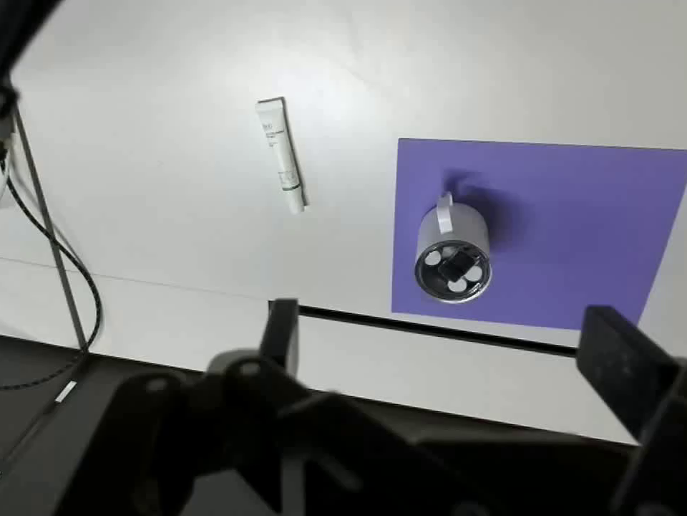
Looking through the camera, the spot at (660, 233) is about 62.6 centimeters away.
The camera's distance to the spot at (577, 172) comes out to 60.3 centimeters.
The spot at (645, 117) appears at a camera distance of 56.0 centimeters.
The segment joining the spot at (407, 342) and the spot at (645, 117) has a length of 42.4 centimeters.
